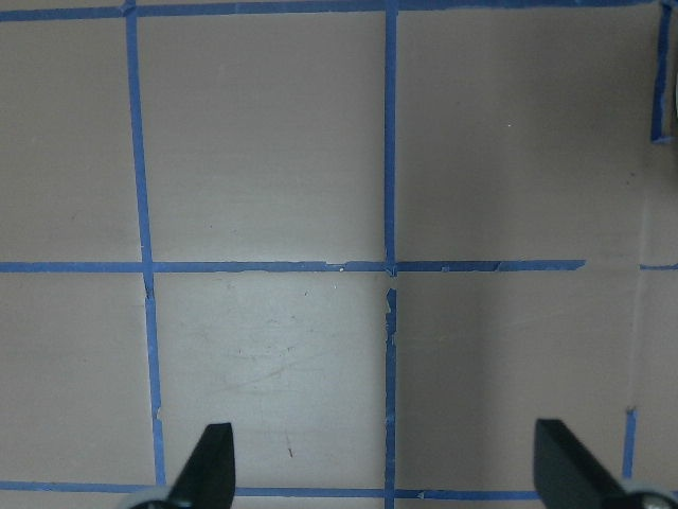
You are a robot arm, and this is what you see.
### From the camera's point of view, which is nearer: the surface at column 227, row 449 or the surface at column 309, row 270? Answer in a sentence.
The surface at column 227, row 449 is nearer the lens.

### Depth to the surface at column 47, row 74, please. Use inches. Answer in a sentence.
I'd say 18.3 in.

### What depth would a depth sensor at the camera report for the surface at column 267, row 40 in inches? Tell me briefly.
17.9 in or so.

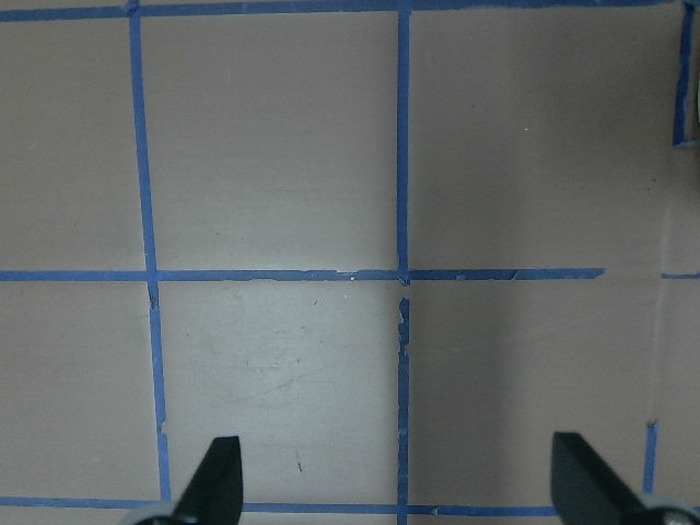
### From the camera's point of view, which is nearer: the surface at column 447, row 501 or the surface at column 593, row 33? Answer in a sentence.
The surface at column 593, row 33 is nearer the lens.

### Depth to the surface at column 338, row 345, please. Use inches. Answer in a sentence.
I'd say 19.3 in.

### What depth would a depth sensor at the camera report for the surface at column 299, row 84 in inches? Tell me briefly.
18.0 in or so.

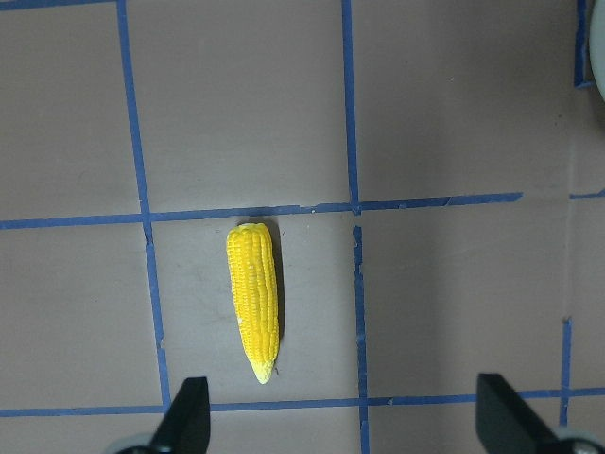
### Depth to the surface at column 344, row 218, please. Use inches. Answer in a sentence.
I'd say 19.7 in.

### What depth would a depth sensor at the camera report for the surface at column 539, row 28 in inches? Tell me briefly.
18.2 in or so.

